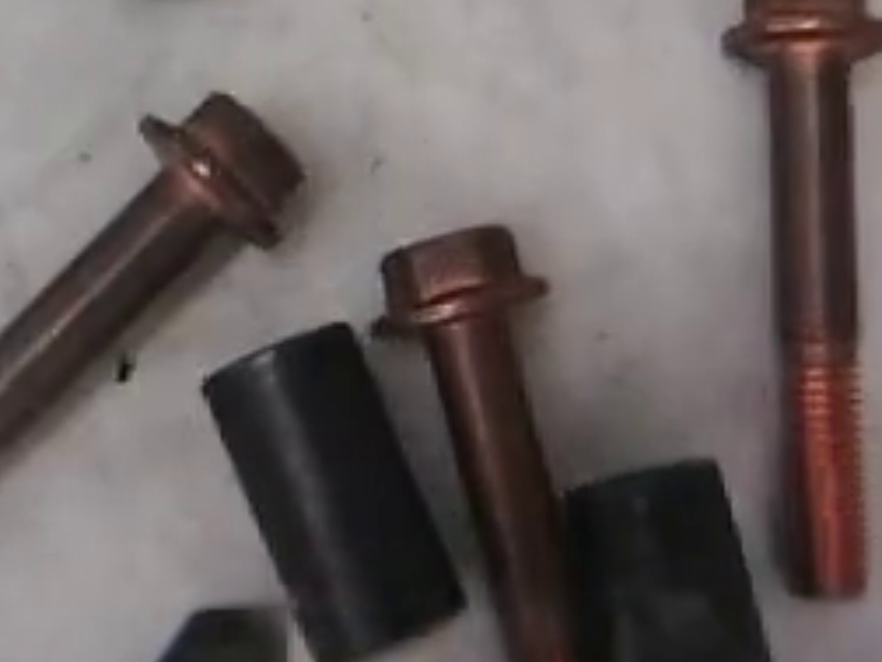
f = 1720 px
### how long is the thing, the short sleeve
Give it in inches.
I'd guess 1.4 inches.

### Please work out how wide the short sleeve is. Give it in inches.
Something like 0.7 inches.

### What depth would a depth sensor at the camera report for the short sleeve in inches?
About 7.2 inches.

